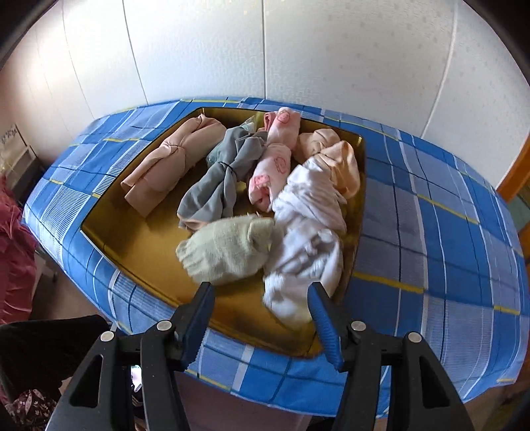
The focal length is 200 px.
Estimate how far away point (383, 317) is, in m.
0.167
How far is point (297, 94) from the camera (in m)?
0.388
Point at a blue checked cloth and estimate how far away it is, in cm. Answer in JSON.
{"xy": [430, 232], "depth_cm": 21.3}
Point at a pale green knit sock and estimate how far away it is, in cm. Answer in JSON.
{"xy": [229, 253], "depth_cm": 15.3}
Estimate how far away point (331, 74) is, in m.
0.321
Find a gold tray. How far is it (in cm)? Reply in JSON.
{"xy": [142, 239], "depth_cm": 22.6}
